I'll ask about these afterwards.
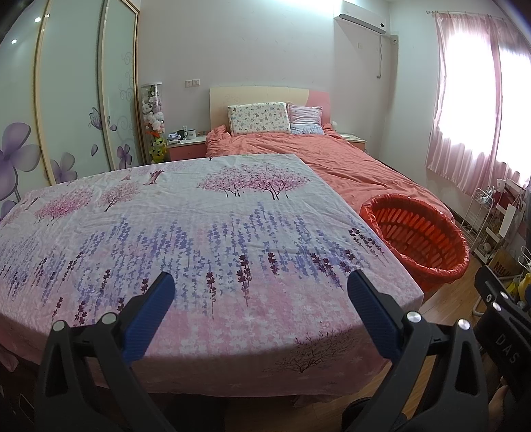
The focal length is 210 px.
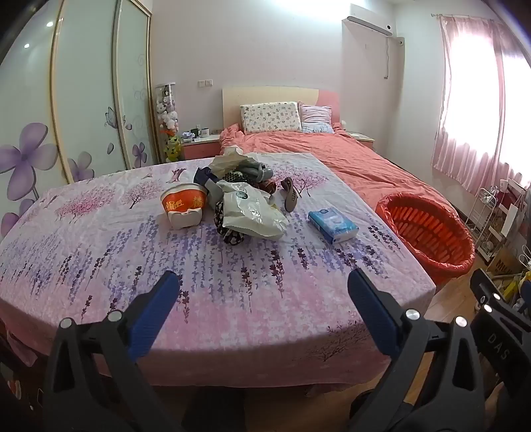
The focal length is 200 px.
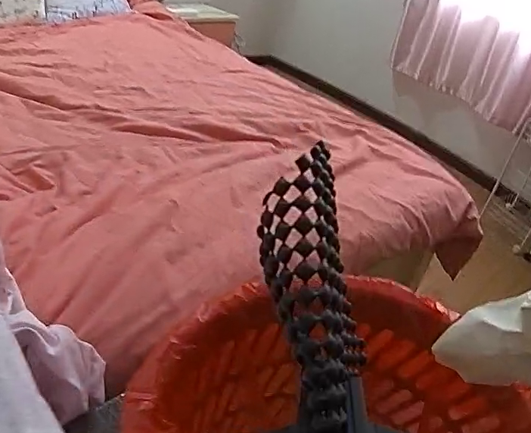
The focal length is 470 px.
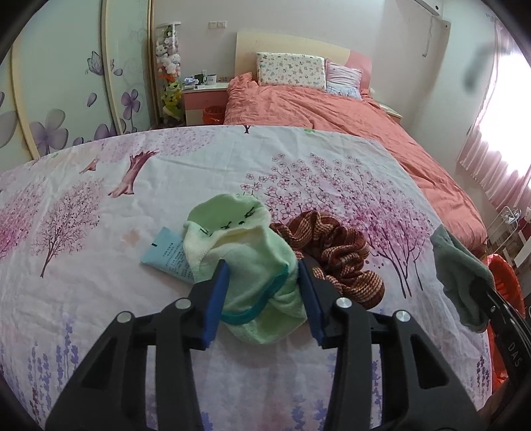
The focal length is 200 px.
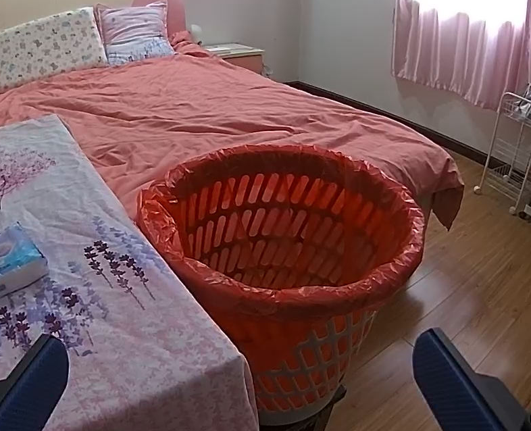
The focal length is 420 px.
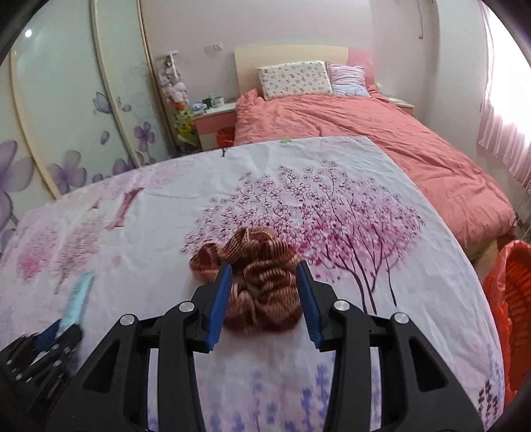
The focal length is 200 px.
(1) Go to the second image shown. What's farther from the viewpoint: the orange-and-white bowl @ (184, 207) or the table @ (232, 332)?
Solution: the orange-and-white bowl
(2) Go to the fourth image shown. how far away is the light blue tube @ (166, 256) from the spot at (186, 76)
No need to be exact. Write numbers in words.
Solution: seven feet
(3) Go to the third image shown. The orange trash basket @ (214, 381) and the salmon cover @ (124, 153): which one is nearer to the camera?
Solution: the orange trash basket
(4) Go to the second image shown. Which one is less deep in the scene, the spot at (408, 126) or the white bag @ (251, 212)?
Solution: the white bag @ (251, 212)
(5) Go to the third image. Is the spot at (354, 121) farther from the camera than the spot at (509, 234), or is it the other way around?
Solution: the spot at (509, 234)
